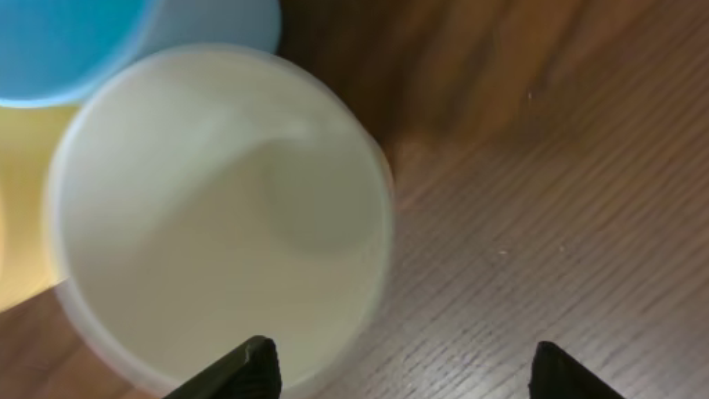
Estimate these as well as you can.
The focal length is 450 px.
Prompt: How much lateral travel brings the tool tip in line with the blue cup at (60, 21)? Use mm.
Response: Left by 79 millimetres

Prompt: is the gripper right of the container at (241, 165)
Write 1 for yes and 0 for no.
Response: 1

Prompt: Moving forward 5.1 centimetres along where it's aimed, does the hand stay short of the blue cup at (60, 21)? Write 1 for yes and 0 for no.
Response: 0

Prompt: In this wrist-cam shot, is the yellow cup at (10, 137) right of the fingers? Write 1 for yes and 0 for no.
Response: 0

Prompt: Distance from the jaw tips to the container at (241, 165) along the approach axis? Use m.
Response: 0.086 metres

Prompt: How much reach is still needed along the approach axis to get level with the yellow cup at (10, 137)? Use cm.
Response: 3.1 centimetres

